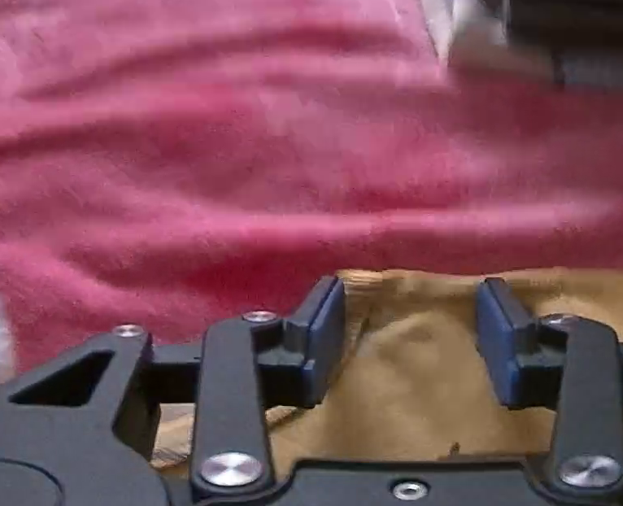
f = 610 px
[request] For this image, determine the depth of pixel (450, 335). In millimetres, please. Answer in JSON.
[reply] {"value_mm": 158}
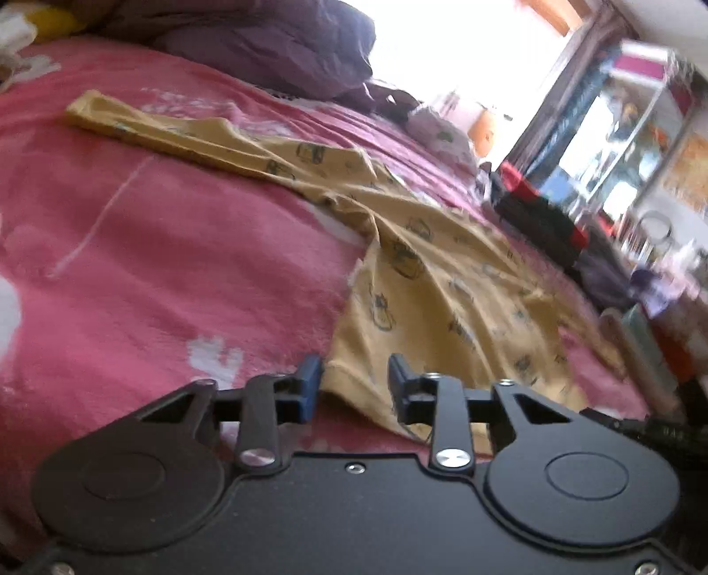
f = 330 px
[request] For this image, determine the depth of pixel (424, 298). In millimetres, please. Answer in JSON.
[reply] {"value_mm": 234}
